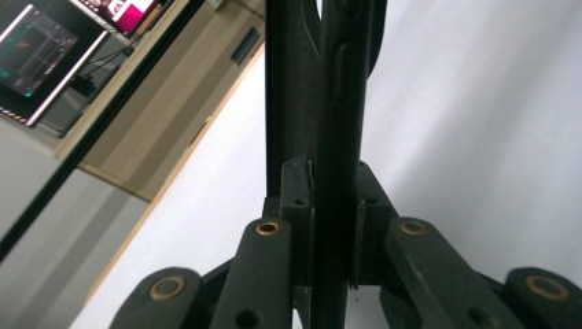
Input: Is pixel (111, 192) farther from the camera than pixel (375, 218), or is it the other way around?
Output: pixel (111, 192)
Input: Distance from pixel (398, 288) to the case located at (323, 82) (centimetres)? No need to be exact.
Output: 5
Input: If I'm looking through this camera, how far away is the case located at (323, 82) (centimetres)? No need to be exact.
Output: 7
